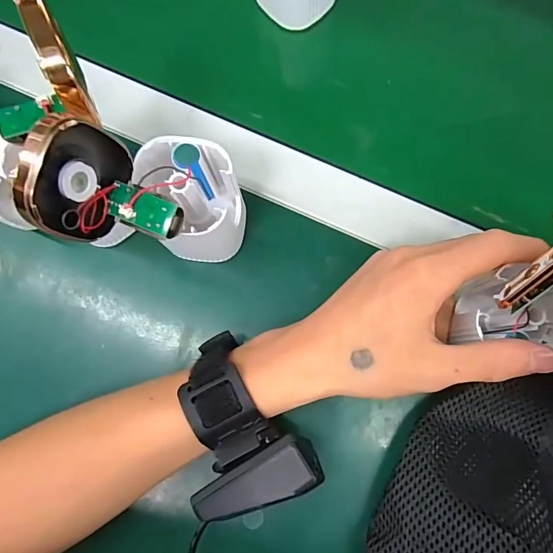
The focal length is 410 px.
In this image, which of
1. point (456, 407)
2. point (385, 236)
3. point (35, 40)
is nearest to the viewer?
point (35, 40)

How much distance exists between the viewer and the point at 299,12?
31.2cm

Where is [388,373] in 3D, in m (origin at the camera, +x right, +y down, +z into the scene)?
(0.059, 0.051, 0.203)

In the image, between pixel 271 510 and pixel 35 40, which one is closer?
pixel 35 40

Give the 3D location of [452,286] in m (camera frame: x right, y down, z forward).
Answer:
(0.089, 0.006, 0.200)

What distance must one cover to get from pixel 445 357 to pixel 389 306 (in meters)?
0.038

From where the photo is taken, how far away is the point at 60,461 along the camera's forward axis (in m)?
0.211

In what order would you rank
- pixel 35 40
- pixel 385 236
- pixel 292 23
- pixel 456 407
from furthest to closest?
pixel 292 23 > pixel 385 236 > pixel 456 407 > pixel 35 40

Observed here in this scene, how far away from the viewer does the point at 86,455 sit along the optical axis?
0.215m

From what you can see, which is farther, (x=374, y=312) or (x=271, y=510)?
(x=271, y=510)

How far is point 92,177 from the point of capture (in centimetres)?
21.2

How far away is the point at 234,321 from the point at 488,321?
186mm

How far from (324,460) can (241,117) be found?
0.819ft

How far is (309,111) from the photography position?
321 mm

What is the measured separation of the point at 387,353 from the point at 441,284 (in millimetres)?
44

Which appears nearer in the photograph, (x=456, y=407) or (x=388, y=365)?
(x=388, y=365)

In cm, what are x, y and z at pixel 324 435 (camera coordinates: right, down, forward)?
(3.3, 10.7, 26.0)

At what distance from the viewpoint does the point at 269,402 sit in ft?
0.712

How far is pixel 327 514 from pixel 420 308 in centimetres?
15.2

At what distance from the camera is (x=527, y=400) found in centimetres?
24.2

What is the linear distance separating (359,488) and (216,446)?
102 mm

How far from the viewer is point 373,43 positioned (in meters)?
0.333

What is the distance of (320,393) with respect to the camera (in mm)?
214
